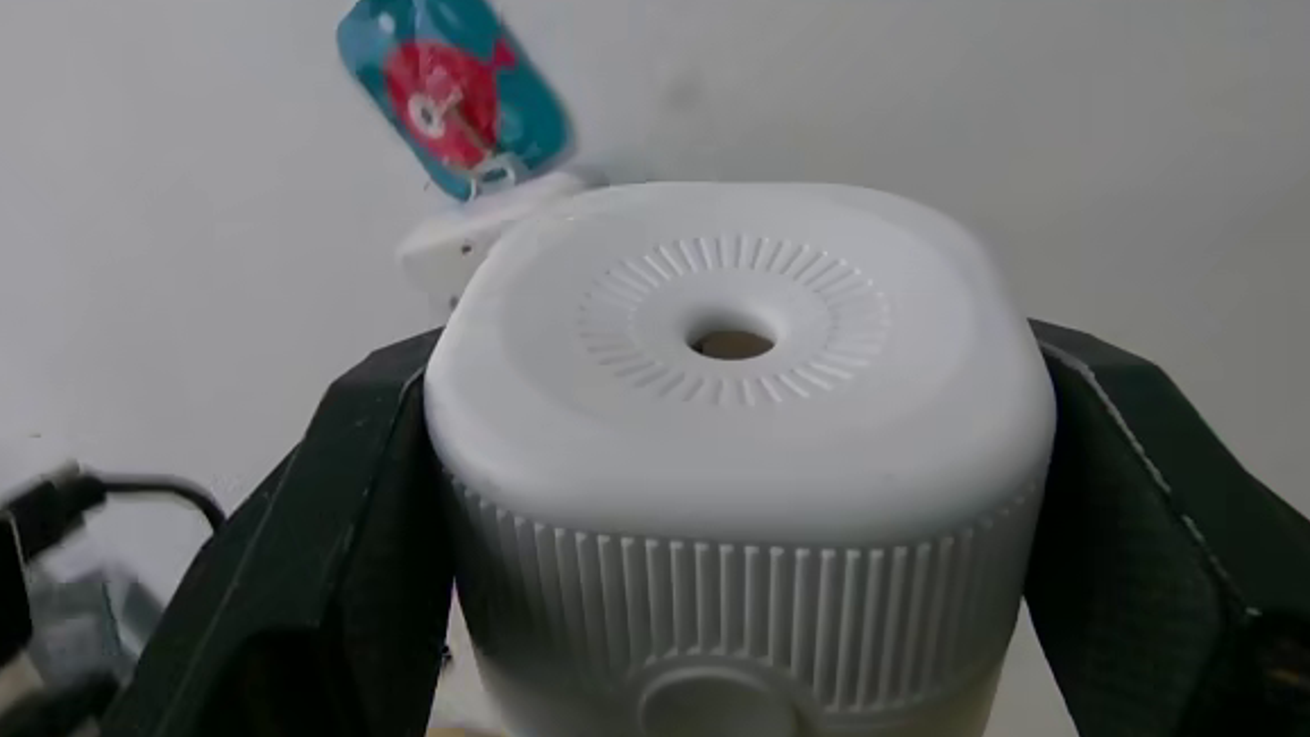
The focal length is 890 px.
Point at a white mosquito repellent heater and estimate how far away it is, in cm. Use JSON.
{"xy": [744, 416], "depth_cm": 7.1}
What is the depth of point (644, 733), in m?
0.073
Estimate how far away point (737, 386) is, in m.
0.075
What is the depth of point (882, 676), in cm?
6.9
